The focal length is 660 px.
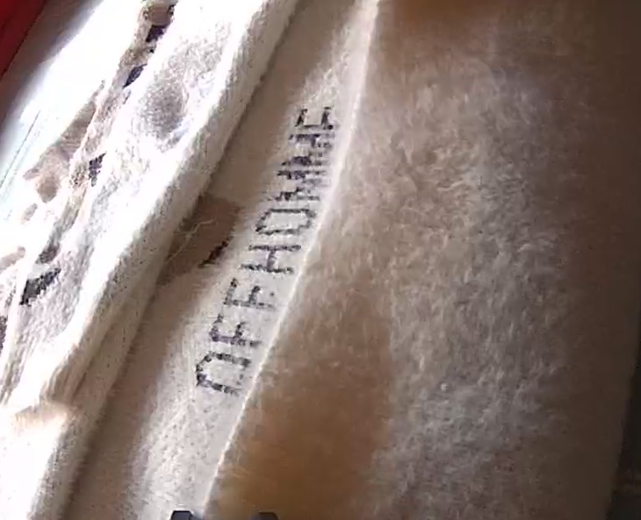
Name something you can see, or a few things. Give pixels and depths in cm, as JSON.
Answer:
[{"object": "sweater", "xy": [451, 274], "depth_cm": 16.4}]

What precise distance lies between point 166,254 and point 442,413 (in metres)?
0.222

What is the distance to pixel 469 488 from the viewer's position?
0.141 metres

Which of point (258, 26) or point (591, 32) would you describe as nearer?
point (591, 32)

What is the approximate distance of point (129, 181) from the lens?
380 mm

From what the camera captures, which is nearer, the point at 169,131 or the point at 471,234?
the point at 471,234

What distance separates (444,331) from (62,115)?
0.508m

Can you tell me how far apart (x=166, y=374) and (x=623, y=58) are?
0.768ft

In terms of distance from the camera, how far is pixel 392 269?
0.170 metres

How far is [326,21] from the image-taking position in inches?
14.62

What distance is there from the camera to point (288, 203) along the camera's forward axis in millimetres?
311

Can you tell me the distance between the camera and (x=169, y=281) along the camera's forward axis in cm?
33.0

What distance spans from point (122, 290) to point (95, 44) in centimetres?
40.0

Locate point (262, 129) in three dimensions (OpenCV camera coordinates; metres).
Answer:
(-0.030, -0.071, 0.349)

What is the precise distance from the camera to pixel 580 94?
199 millimetres

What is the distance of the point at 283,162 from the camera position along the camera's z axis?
0.328 metres

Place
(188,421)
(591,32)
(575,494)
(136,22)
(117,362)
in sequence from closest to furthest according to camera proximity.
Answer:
(575,494) → (591,32) → (188,421) → (117,362) → (136,22)

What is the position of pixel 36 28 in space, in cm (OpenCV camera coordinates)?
(-36.9, -33.1, 79.8)
